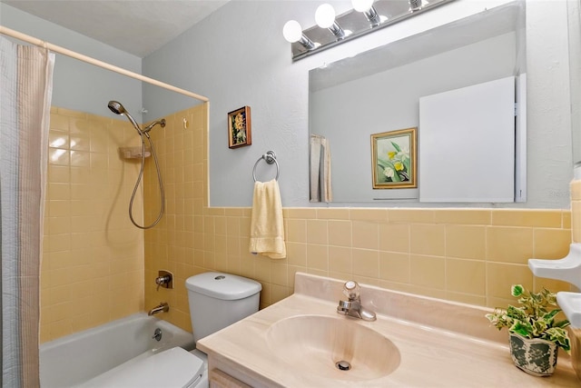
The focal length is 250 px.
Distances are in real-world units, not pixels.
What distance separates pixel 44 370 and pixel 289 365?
156 cm

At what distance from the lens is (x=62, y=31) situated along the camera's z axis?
1.62m

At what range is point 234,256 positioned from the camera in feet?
4.43

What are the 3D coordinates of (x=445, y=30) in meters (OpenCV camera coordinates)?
(0.49, -0.52, 0.81)

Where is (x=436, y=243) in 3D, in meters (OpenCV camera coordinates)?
(0.47, 0.16, 0.81)

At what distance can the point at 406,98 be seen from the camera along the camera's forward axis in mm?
883

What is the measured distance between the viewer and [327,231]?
3.41ft

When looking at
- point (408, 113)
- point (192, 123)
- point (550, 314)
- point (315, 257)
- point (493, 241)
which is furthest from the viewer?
point (192, 123)

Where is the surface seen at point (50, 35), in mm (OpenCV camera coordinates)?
(-1479, -973, 1566)

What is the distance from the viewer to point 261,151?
4.13ft

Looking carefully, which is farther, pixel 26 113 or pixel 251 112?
pixel 251 112

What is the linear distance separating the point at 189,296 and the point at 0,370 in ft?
2.05

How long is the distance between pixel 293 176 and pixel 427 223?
0.56 metres

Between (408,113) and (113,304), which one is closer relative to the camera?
(408,113)

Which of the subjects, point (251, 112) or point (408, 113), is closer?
point (408, 113)

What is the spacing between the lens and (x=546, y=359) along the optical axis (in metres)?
0.56

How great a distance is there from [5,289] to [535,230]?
5.29 ft

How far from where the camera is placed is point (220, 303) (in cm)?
113

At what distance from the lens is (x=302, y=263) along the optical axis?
110cm

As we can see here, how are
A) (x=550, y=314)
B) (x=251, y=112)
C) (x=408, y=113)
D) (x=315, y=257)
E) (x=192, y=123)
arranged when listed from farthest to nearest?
1. (x=192, y=123)
2. (x=251, y=112)
3. (x=315, y=257)
4. (x=408, y=113)
5. (x=550, y=314)

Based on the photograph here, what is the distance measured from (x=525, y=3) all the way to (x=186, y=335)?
6.66 ft

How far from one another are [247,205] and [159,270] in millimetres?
973

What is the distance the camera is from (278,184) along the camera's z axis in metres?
1.18
